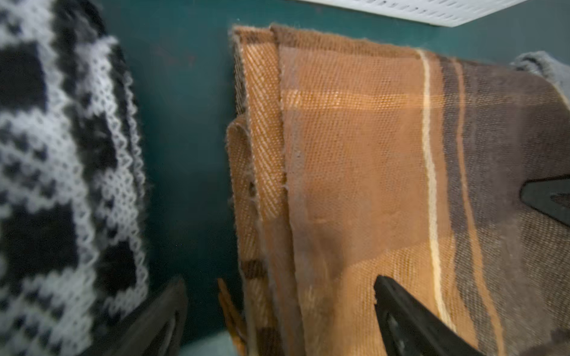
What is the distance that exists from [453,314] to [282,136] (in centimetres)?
15.6

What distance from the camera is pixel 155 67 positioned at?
0.358 ft

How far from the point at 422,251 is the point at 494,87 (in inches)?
4.89

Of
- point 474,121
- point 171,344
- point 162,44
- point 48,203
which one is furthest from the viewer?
point 474,121

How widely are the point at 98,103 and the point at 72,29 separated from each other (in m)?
0.022

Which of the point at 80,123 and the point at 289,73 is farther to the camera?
the point at 289,73

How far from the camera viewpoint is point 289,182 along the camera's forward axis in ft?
0.304

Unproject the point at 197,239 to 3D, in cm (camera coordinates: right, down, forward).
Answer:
(-4.8, 3.2, 11.1)

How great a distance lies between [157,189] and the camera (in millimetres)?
106

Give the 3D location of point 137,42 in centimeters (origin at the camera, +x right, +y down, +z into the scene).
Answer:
(-7.9, -6.8, 10.7)

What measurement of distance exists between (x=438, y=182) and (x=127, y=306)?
176 mm

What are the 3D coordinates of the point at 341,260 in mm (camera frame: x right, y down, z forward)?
(29, 40, 105)

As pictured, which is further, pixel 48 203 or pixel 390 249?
pixel 390 249

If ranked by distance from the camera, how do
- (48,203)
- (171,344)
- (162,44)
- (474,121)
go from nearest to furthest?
(48,203)
(171,344)
(162,44)
(474,121)

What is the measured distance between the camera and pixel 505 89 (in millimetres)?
151

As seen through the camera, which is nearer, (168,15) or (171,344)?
(171,344)

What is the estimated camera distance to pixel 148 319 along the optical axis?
72mm

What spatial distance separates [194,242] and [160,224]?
0.019 meters

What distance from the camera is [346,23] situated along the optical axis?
153mm

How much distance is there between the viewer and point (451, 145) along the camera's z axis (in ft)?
0.450

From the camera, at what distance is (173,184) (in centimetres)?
10.9

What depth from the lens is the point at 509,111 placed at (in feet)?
0.507

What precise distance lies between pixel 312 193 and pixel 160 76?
0.101m
